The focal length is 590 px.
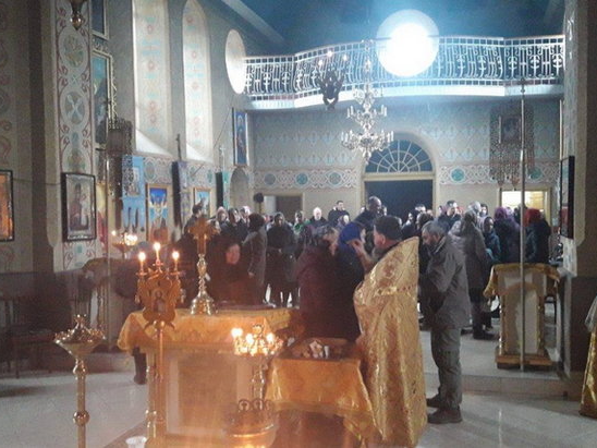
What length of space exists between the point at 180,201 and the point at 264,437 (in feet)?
30.3

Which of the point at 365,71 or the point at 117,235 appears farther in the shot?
the point at 365,71

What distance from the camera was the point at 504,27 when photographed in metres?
15.3

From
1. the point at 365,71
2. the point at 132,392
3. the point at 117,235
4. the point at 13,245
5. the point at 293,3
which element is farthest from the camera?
the point at 293,3

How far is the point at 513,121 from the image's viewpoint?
1242cm

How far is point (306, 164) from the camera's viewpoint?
1579 centimetres

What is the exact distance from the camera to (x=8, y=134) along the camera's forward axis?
705 cm

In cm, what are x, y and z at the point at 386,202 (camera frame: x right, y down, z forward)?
(249, -62, 1662)

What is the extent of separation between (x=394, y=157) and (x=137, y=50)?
7.12 metres

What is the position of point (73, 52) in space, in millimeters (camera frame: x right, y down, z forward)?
(-2789, -2125, 7466)

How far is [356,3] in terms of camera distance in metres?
16.1

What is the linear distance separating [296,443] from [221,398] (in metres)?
0.64

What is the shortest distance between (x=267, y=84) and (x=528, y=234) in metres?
9.90

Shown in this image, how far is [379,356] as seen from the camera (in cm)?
395

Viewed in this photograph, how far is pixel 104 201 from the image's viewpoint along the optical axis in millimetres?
9394

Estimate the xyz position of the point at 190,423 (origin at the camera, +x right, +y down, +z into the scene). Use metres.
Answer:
(-0.78, 1.44, 4.29)

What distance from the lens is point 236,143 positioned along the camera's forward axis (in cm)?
1470

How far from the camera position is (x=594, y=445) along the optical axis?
4.37 m

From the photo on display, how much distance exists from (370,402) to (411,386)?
571 millimetres

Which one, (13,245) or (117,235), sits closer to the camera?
(13,245)

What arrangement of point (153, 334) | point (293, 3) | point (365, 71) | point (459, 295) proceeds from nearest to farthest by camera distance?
1. point (153, 334)
2. point (459, 295)
3. point (365, 71)
4. point (293, 3)

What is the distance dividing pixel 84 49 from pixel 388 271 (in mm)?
5601

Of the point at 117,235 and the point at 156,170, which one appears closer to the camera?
the point at 117,235
